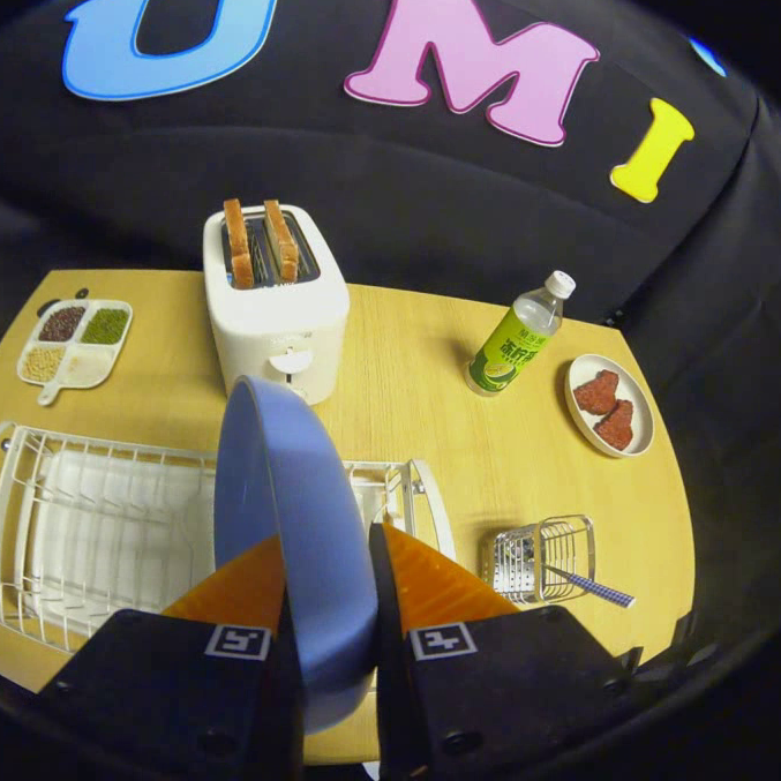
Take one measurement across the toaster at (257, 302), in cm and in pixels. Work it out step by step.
Physical span ≈ 11.6 cm
Endpoints: (207, 302), (348, 302)
Span in pixels = 348 - 207 = 141 px
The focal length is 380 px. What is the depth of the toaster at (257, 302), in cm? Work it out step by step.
Distance from the camera = focal length × physical span / span in pixels = 380 × 11.6 / 141 = 31.3 cm
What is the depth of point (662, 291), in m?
0.69
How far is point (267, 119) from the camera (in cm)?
35.7
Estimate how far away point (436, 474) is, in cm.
38.7
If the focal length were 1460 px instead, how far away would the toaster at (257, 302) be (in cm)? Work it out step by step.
Distance from the camera = focal length × physical span / span in pixels = 1460 × 11.6 / 141 = 120.1 cm
